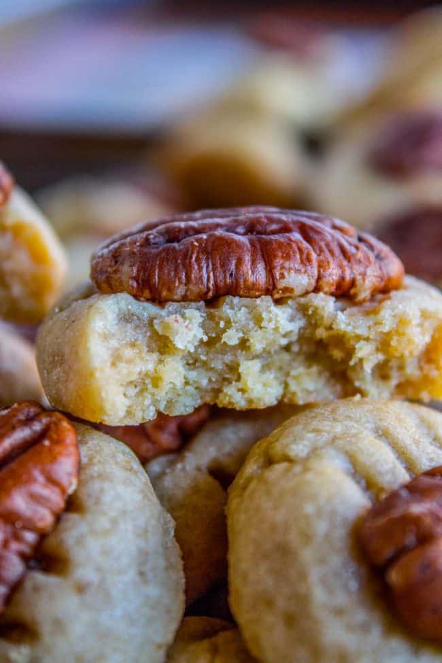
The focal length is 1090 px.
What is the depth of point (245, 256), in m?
0.104
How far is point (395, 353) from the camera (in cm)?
11.0
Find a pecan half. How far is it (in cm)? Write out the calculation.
Pixel: (246, 256)
Opposite edges: (91, 262), (398, 259)
Size in pixels = √((398 - 91)² + (262 - 259)²) = 307 px
Physical size ≈ 3.0 cm
Distance = focal length × physical size / size in pixels = 1090 × 3.0 / 307 = 10.7 cm
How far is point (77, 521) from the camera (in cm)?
9.6
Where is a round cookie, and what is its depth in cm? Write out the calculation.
Pixel: (208, 489)
Opposite edges: (188, 602), (232, 412)
Size in pixels = √((232 - 188)² + (602 - 412)²) = 195 px
Physical size ≈ 2.0 cm
Distance = focal length × physical size / size in pixels = 1090 × 2.0 / 195 = 11.2 cm
